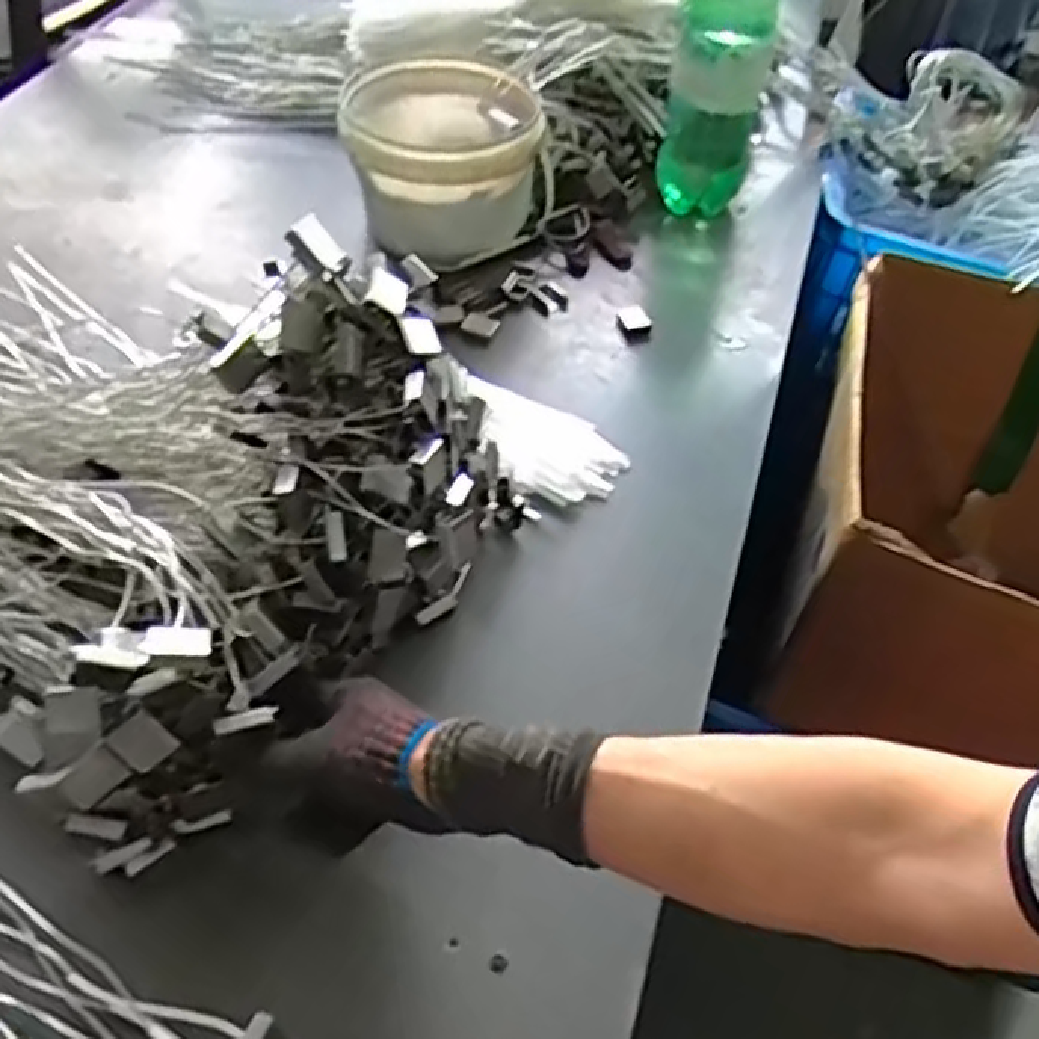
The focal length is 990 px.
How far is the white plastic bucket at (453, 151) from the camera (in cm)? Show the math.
Opposite edges: (440, 59), (440, 270)
Actual size ≈ 24.4 cm
Apparent size = 270 - 59 = 211 px
Distance from the camera = focal length · actual size / apparent size = 990 · 24.4 / 211 = 114.5 cm
